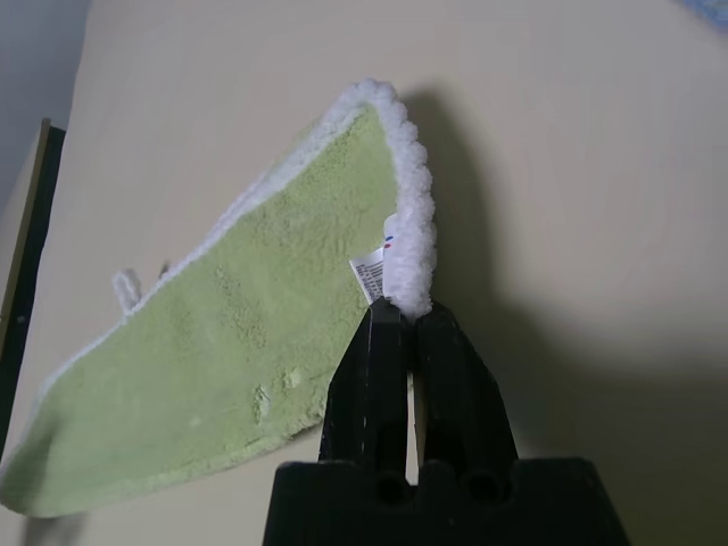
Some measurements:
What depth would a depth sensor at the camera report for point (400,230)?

It's 5.2 inches away.

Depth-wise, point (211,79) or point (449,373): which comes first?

That would be point (449,373).

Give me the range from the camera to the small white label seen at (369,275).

The small white label seen at (369,275) sits about 5.7 inches away.

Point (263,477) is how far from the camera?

I'd say 7.4 inches.

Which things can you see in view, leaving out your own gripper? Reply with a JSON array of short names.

["green cloth with white trim", "white tag", "pale surface", "blue item at the top right corner"]

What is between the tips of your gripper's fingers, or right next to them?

The white fluffy edge of a green cloth is at the tips of my gripper's fingers.

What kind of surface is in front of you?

It is a plain, smooth, pale beige surface.

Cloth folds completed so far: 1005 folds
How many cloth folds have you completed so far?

I have completed 1005 folds so far.

